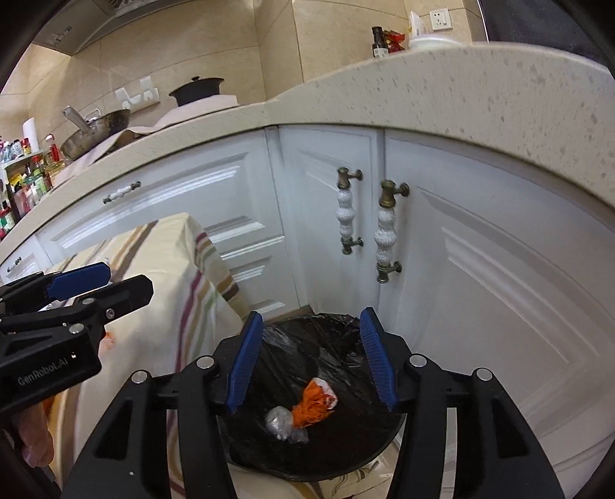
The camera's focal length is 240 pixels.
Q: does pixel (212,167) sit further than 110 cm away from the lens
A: no
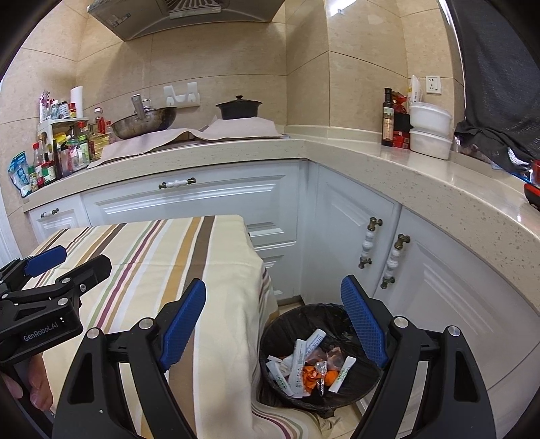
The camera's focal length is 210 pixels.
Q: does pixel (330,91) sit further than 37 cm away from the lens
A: yes
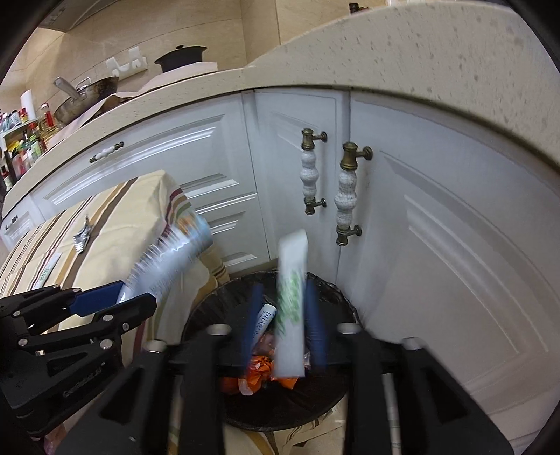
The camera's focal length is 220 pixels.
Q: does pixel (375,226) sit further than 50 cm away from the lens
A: no
